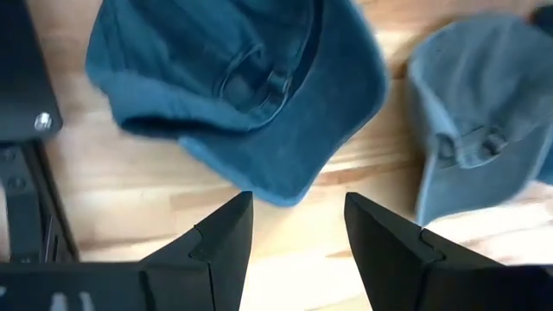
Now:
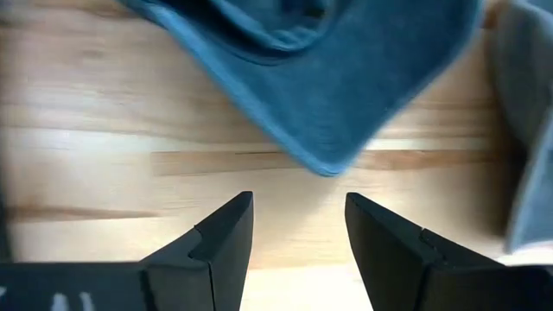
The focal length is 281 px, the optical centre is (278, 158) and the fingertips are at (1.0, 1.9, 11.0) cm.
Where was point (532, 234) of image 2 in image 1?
[437, 212]
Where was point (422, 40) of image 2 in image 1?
[352, 101]
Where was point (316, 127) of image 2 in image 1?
[281, 173]
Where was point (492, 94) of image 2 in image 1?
[406, 125]
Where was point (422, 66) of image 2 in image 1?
[354, 117]
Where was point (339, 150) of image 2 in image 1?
[298, 186]
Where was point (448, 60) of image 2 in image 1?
[371, 114]
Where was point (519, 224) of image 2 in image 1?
[421, 206]
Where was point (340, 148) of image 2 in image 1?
[299, 184]
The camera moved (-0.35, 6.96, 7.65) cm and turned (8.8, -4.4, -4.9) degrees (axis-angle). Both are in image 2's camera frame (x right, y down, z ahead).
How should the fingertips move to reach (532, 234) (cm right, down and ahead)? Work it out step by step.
Same point in image 1: (437, 212)
Lens distortion: small
Corrected for the turn = (437, 212) rotated by (-8.8, 4.4, 4.9) degrees = (468, 278)
Parallax in x = 468 − 532 = -64 px
Pixels from centre = 468 − 278 = 190 px
Depth = (focal length × move right − pixels from centre × move ahead) / parallax = (281 × (-0.35) − 190 × 7.65) / (-64) = (-98.35 − 1453.5) / (-64) = -1551.85 / (-64) = 24.2 cm
Right of the camera ≈ 22.2 cm
Down from the camera ≈ 6.7 cm
From the fingertips = (right, down, depth) − fingertips = (22.2, 6.7, 24.2) − (1.0, 1.9, 11.0) = (21.2, 4.8, 13.2) cm
Between the fingers? no
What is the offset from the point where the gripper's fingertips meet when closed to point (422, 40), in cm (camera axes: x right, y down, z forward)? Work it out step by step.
Same point in image 1: (352, 101)
Lens distortion: small
Corrected for the turn = (352, 101) rotated by (-8.8, 4.4, 4.9) degrees = (377, 152)
Parallax in y = 152 − 40 = 112 px
Pixels from centre = 152 − 158 = -6 px
Depth = (focal length × move down − pixels from centre × move ahead) / parallax = (281 × 6.96 − (-6) × 7.65) / 112 = (1955.76 − (-45.9)) / 112 = 2001.66 / 112 = 17.9 cm
Right of the camera ≈ 9.3 cm
Down from the camera ≈ -7.6 cm
From the fingertips = (right, down, depth) − fingertips = (9.3, -7.6, 17.9) − (1.0, 1.9, 11.0) = (8.3, -9.5, 6.9) cm
Between the fingers? no
